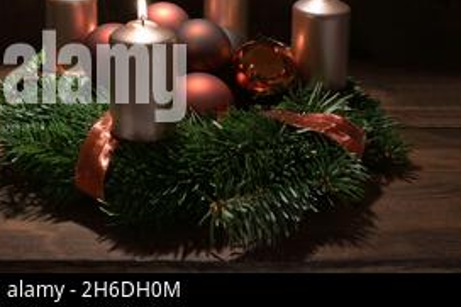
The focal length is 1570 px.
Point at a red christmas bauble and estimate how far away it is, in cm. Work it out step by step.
Location: (265, 66)
Opposite edges: (236, 65), (295, 70)
Size in pixels = sqrt((295 - 236)^2 + (70 - 65)^2) = 59 px
Physical size ≈ 5.8 cm
Depth = focal length * physical size / size in pixels = 1570 * 5.8 / 59 = 154.3 cm
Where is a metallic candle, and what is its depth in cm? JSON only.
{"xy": [146, 111], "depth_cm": 139.9}
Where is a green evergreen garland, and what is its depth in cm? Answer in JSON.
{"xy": [205, 165], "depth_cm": 136.8}
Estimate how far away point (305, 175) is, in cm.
138.2
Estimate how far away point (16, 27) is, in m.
1.939
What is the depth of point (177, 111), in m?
1.422
